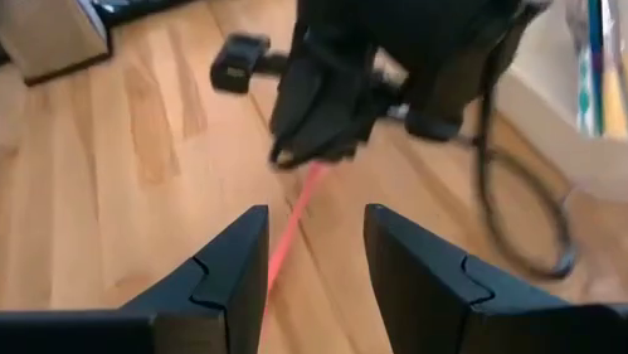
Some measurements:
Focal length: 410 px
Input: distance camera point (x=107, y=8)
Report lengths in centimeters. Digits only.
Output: 56.8
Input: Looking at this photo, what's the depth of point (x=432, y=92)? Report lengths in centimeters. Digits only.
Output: 18.7
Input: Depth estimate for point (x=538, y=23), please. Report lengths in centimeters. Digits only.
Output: 42.4
